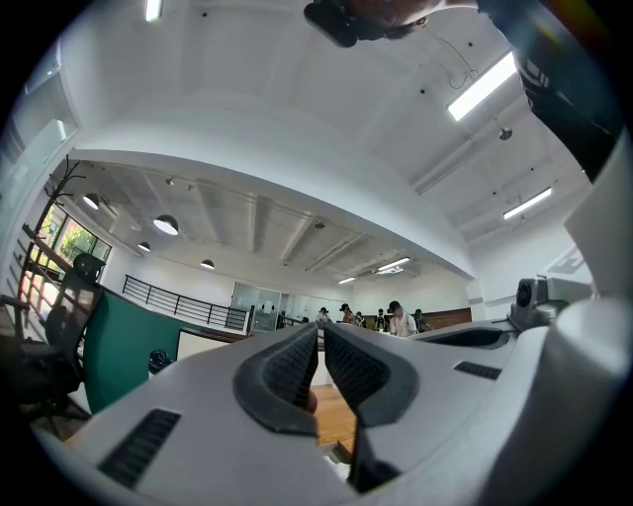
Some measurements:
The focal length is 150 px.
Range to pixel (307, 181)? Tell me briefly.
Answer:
I'd estimate 1.30 meters.
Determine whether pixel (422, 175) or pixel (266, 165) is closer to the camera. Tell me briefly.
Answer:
Should be pixel (266, 165).
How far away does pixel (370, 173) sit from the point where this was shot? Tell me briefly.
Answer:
I'd say 1.87 meters.
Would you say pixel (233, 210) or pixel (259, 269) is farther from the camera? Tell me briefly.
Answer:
Pixel (259, 269) lies farther out.
